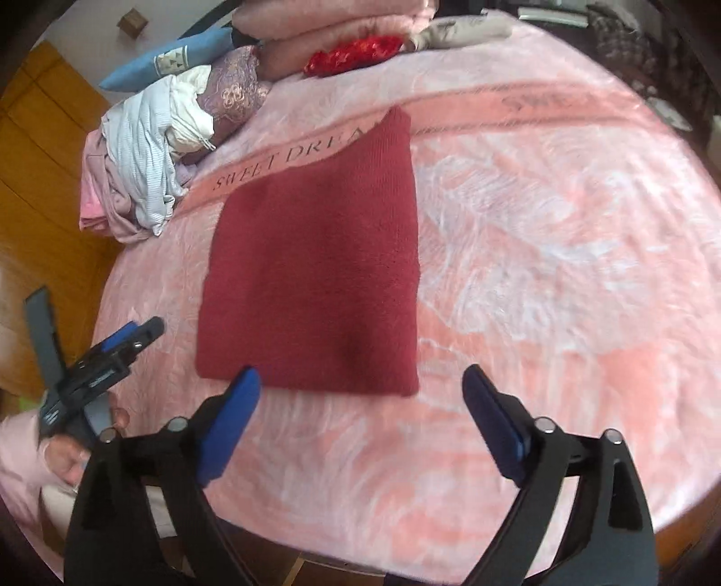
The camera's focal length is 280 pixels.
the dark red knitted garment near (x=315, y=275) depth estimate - 22.1 centimeters.
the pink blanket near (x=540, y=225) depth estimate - 20.6 centimeters.
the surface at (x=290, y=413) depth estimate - 23.6 centimeters.
